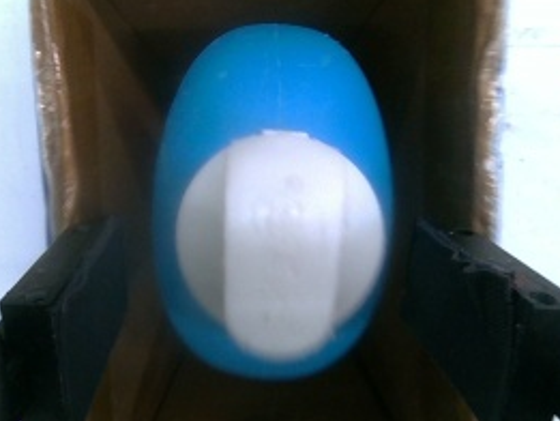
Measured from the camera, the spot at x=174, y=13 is 15.3 cm away.
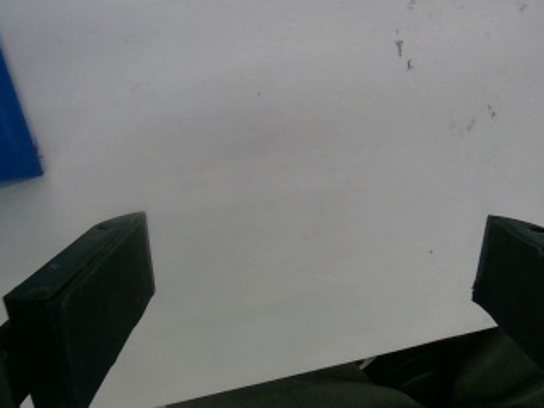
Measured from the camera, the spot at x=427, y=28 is 18.2 cm away.
